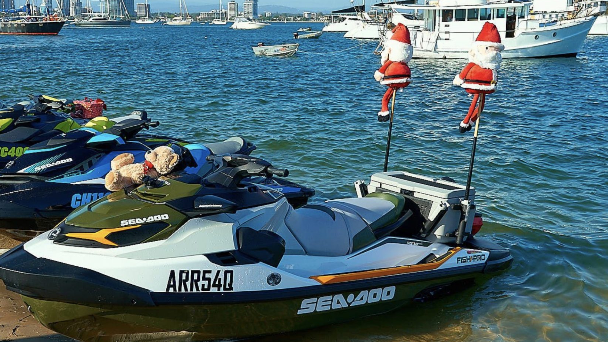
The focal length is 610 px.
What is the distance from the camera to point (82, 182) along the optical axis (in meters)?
6.21

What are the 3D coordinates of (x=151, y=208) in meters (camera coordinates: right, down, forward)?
(-0.97, 0.24, 3.85)

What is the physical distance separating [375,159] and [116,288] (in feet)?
25.8

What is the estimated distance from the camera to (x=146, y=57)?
3892 cm

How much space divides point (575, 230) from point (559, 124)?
26.9 feet

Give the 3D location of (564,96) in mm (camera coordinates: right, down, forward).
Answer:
(8636, -2456, 20322)

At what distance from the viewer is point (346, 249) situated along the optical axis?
4.64 m

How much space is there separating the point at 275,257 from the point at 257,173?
0.60 metres

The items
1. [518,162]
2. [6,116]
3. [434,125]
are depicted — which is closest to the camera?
[6,116]

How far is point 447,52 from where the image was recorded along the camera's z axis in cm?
3536

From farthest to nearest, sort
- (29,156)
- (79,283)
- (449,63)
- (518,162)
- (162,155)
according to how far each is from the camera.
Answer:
(449,63)
(518,162)
(29,156)
(162,155)
(79,283)

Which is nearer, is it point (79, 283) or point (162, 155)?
point (79, 283)

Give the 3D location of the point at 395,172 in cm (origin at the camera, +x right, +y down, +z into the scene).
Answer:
(90, 2, 599)

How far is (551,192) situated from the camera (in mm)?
9091

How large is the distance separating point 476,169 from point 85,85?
647 inches

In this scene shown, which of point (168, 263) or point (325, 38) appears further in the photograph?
point (325, 38)

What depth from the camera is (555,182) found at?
9.61 metres

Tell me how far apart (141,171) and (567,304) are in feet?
12.9

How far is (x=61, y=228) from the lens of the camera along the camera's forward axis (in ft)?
12.8

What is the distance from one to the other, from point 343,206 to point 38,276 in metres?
2.42

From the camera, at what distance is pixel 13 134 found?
295 inches

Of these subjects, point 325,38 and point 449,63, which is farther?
point 325,38

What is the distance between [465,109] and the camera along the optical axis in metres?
17.7
